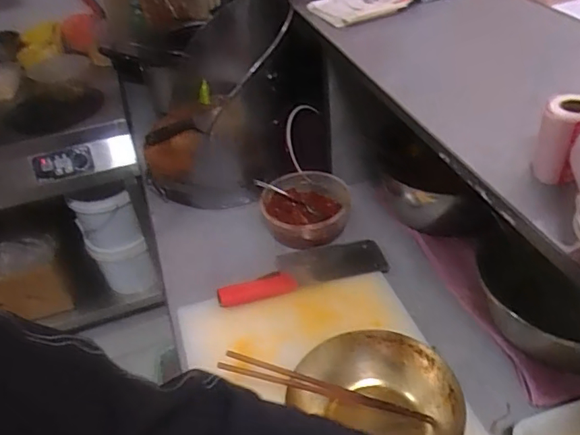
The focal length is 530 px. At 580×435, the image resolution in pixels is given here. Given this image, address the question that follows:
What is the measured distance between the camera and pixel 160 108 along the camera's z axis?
3.903 feet

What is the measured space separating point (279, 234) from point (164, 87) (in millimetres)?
469

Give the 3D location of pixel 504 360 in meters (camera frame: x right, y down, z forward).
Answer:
(0.313, 0.208, 0.774)

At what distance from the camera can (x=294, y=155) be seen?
102.6 centimetres

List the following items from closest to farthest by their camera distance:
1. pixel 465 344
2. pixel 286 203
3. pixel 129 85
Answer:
pixel 465 344, pixel 286 203, pixel 129 85

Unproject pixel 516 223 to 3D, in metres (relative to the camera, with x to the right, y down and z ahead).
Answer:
(0.234, 0.006, 0.548)

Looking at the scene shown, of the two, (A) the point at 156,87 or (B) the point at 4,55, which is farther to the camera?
(B) the point at 4,55

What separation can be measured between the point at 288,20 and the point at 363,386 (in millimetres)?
632

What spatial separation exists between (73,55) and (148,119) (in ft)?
0.869

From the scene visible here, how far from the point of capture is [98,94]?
1338mm

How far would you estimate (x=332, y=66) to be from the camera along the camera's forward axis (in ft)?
3.076

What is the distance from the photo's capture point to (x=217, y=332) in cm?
83.2

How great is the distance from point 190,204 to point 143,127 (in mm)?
372

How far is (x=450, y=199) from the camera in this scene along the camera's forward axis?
2.891 feet

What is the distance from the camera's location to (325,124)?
1069 millimetres

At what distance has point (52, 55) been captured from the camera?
52.08 inches

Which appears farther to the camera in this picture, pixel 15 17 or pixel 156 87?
pixel 15 17

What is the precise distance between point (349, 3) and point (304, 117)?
22.6 cm

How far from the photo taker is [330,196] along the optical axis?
1.039m

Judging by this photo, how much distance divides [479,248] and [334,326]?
29.9 centimetres

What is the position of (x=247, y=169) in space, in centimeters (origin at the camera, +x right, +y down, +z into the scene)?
(-7.9, -9.0, 98.8)

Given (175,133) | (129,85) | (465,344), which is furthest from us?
(129,85)
